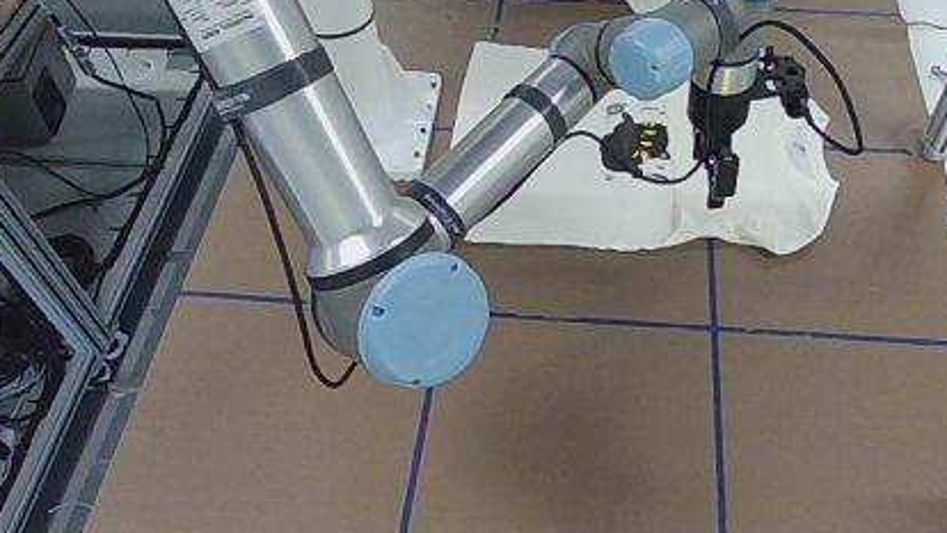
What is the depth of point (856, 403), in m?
1.165
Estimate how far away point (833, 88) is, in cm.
155.4
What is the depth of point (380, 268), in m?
0.673
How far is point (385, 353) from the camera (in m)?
0.682
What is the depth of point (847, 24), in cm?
164.8
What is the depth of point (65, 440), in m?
1.995
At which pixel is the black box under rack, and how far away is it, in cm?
(26, 108), 240.7 cm
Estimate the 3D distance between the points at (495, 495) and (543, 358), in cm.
21.8
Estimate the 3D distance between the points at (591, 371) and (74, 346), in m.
1.493
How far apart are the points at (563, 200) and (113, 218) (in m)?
1.552
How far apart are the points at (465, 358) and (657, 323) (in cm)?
55.8
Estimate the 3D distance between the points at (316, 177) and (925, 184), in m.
1.101
